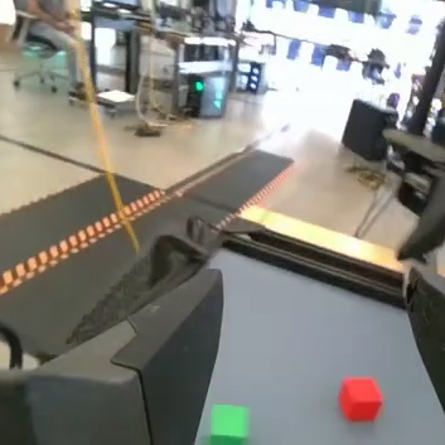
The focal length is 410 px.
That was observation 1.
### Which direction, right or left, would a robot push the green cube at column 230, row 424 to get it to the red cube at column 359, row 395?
right

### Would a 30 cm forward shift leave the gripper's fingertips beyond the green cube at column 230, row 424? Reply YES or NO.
YES

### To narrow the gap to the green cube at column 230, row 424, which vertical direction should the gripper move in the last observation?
down

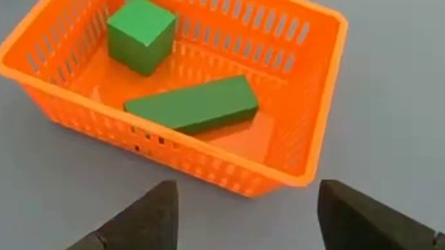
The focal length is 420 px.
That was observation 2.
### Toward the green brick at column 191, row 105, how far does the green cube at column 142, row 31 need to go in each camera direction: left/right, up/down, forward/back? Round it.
3 cm to the right; 4 cm down; 1 cm back

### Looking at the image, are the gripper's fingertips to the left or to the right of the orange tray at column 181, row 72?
right

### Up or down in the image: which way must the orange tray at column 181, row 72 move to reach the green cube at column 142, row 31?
up

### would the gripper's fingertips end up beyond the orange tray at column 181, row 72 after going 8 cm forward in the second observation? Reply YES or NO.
NO

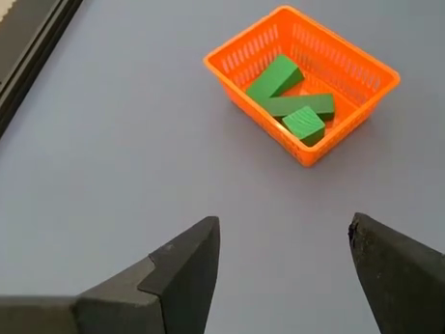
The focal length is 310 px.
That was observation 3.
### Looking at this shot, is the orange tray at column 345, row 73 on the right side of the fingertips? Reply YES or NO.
YES

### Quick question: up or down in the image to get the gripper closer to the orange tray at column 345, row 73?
up

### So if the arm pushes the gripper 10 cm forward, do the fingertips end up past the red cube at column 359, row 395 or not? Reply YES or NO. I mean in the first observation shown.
NO

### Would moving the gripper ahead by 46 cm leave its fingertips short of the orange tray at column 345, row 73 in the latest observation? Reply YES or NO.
NO

